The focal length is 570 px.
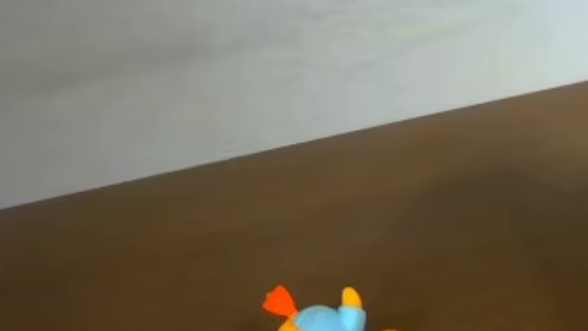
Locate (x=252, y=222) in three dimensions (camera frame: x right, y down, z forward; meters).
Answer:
(-0.034, 0.050, 0.512)

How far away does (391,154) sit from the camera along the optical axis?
553 millimetres

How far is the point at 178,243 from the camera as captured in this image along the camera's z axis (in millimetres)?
515

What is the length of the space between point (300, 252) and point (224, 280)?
0.060m

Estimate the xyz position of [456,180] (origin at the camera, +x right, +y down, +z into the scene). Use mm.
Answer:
(139, 13, 476)

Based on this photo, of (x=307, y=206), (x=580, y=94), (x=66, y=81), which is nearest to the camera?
(x=307, y=206)

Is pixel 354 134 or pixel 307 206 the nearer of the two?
pixel 307 206

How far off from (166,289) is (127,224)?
141 millimetres

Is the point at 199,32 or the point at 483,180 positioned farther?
the point at 199,32

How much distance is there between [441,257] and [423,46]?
27.3 cm

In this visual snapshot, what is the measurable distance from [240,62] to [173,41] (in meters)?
0.067

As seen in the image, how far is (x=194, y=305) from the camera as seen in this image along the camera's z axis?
0.427 m

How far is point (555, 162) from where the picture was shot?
0.452m

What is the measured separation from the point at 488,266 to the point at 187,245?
0.262m

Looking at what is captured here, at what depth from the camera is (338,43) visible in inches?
23.24

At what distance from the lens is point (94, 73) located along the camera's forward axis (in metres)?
0.624

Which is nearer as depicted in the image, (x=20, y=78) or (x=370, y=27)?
(x=370, y=27)

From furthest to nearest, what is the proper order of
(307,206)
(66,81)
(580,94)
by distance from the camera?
(66,81), (580,94), (307,206)

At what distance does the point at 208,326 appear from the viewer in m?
0.400

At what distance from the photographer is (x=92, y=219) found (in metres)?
0.615

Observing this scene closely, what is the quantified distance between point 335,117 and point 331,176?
101 millimetres

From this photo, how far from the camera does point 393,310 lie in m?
0.356

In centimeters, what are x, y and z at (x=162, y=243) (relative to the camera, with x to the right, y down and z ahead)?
(-11.1, 6.9, 52.3)
